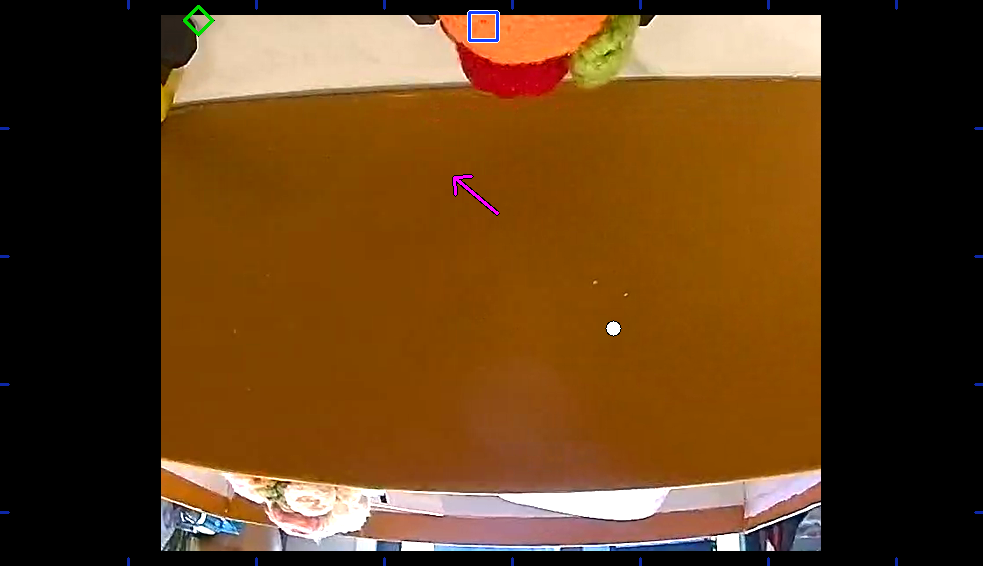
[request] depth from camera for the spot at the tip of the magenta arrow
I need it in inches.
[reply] 6.6 inches
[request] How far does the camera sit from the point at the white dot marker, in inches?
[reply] 5.8 inches
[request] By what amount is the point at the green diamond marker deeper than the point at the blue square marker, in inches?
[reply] 1.6 inches
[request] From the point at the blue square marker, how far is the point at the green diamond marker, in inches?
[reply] 3.6 inches
